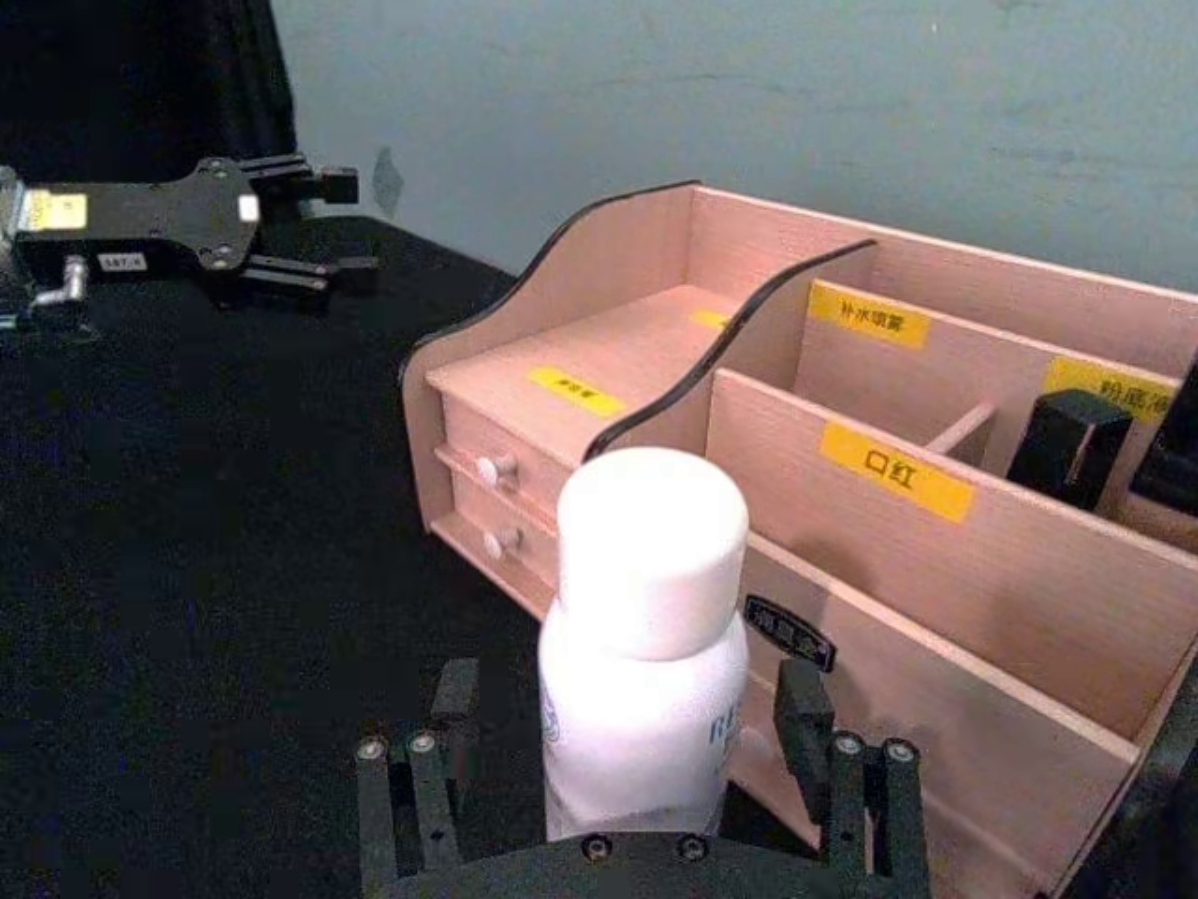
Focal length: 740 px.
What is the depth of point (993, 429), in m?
0.262
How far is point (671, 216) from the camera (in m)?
0.385
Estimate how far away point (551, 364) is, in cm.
32.4
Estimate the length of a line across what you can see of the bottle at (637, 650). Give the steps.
True span ≈ 4.2 cm
Edges: (538, 650), (747, 650)
Apparent span = 747 - 538 = 209 px
